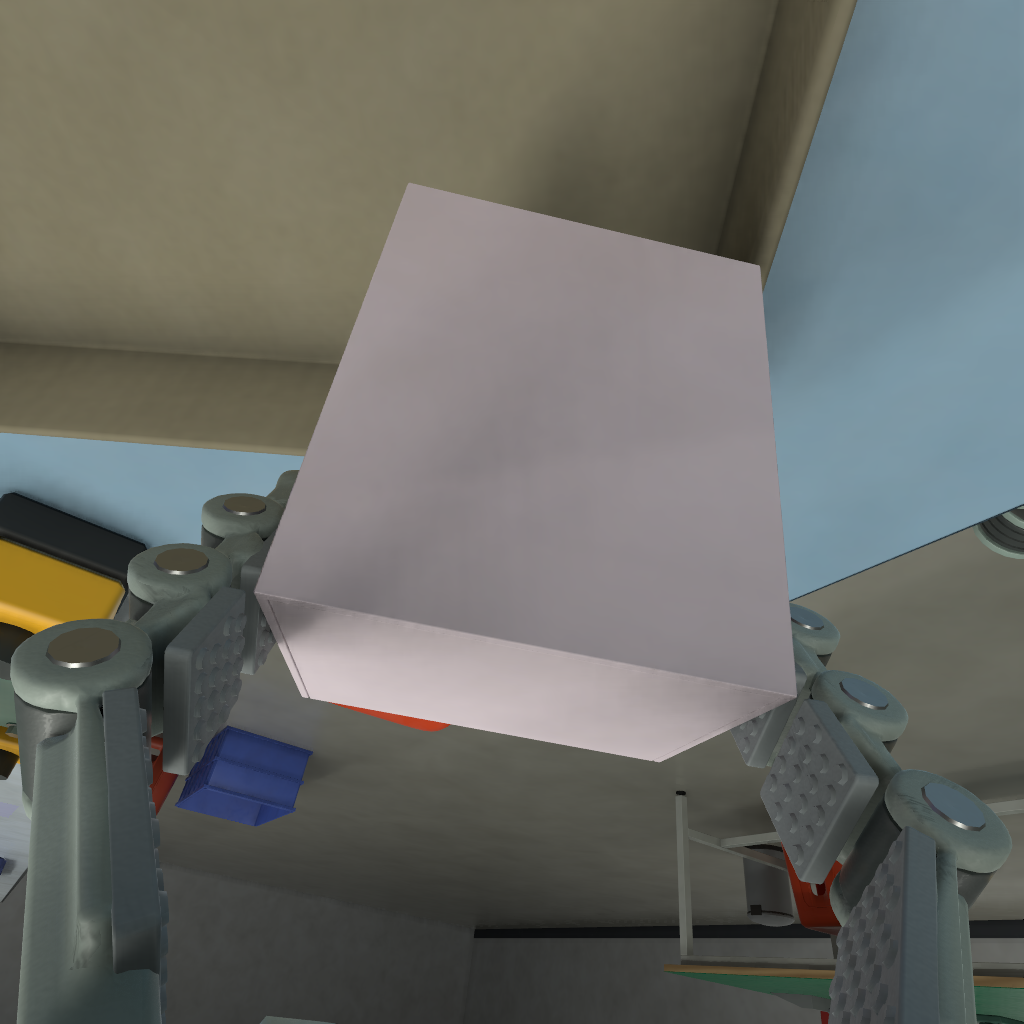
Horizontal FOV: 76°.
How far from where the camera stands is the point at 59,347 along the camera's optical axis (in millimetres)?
308

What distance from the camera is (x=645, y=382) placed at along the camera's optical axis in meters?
0.138

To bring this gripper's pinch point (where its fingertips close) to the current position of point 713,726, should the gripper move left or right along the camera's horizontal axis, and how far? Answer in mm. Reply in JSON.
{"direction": "right", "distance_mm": 38}

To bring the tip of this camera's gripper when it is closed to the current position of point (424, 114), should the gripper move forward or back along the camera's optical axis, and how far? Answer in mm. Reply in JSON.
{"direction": "forward", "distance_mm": 61}

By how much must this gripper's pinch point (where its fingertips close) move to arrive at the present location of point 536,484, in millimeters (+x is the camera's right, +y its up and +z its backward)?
(3, 20, 29)

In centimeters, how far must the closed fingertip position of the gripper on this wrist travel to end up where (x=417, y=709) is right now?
3.9

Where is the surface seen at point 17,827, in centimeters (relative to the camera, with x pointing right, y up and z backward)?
(-123.7, -78.9, -163.0)

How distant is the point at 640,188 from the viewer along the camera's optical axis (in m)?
0.220

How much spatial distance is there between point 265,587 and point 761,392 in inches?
4.25

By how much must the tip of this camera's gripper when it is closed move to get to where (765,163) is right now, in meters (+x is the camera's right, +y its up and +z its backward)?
(0.067, 0.109, -0.027)

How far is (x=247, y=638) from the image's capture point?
11.3cm

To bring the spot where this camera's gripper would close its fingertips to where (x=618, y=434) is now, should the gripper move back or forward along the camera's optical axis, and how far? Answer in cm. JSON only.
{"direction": "back", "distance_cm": 1.9}

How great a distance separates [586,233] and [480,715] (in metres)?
0.118

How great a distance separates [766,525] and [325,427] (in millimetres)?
85

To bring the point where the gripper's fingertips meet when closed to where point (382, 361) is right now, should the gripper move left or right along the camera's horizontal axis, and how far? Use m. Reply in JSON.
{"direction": "left", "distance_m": 0.027}

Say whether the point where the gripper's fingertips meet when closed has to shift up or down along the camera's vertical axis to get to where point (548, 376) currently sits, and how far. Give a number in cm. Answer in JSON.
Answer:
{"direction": "up", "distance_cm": 4.3}

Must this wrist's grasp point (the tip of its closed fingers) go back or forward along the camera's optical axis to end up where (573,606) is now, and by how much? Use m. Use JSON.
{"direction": "back", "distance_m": 0.040}

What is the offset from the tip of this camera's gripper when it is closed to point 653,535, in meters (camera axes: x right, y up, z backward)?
(0.024, 0.011, 0.030)

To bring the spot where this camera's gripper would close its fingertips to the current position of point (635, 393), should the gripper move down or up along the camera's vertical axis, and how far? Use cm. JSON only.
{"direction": "up", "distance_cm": 4.0}

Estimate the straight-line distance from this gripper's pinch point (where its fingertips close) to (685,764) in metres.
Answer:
3.053
